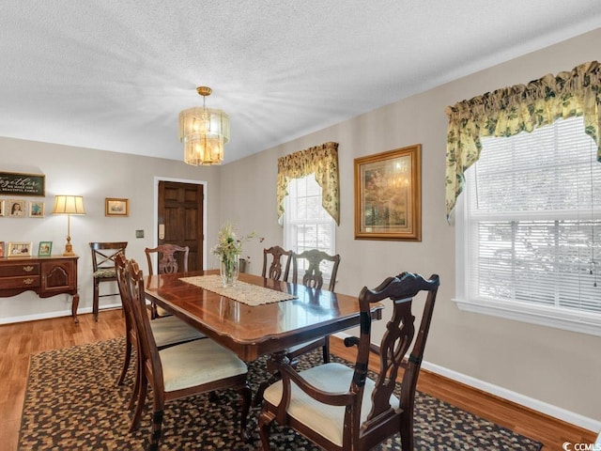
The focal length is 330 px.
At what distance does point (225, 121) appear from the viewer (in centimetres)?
288

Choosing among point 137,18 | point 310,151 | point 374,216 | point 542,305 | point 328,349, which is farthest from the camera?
point 310,151

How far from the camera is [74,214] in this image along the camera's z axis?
451 centimetres

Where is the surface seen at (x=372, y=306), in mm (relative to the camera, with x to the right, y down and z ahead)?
(459, 519, 2094)

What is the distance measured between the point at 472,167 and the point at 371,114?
123 cm

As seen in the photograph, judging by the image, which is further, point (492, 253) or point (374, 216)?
point (374, 216)

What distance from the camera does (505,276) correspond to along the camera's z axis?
8.00 ft

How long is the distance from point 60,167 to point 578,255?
5850 millimetres

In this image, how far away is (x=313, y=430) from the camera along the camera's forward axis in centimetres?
141

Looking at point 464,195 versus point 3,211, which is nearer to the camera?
point 464,195

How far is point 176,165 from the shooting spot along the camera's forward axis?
18.5 feet

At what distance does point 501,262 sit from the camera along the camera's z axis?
246 cm

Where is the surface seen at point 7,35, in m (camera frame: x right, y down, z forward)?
(-1.85, -1.20, 2.07)

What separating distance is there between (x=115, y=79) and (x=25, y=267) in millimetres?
2850

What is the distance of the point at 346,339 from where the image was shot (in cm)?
170

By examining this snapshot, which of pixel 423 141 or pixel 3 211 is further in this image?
pixel 3 211

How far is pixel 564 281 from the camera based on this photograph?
215 cm

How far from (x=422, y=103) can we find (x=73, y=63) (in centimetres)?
281

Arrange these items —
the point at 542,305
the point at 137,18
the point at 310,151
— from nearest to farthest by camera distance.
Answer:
the point at 137,18 < the point at 542,305 < the point at 310,151

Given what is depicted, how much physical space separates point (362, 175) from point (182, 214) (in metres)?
3.58

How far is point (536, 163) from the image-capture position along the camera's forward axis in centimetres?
228

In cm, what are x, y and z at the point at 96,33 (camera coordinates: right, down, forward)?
(-127, -119, 204)

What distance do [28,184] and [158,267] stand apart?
2112 mm
